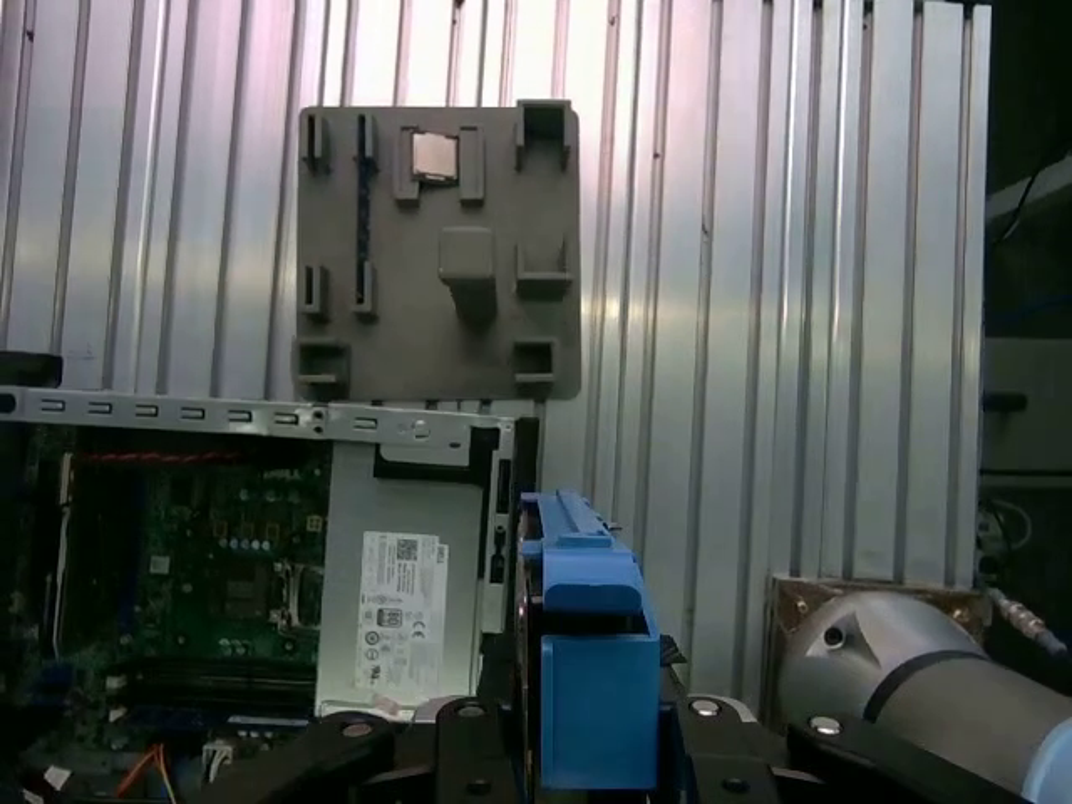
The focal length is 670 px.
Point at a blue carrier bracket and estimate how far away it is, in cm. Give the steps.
Pixel: (597, 669)
Edge pixels: (542, 645), (659, 635)
Size in the image = sqrt((659 - 542)**2 + (645 - 635)**2) = 117 px
True size ~ 2.1 cm
Distance = focal length * true size / size in the image = 670 * 2.1 / 117 = 12.0 cm
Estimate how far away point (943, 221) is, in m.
0.513
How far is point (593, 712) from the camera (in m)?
0.114
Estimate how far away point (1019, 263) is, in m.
1.375
